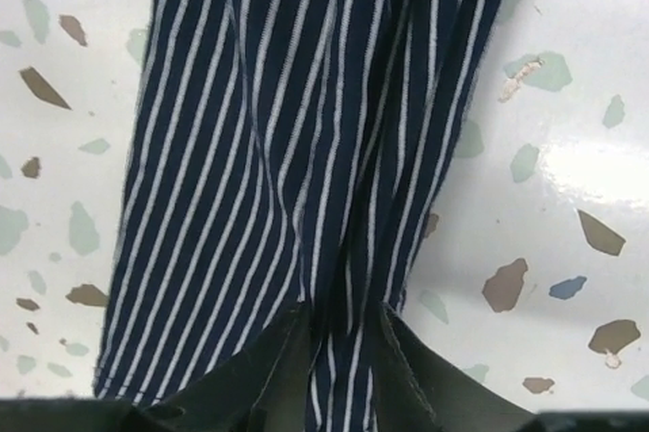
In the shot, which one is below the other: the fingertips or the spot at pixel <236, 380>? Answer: the spot at pixel <236, 380>
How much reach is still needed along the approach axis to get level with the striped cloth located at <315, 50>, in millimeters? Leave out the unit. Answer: 48
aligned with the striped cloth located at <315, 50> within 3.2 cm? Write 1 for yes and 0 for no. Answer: 0
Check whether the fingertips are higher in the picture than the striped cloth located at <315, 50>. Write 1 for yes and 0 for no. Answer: 0
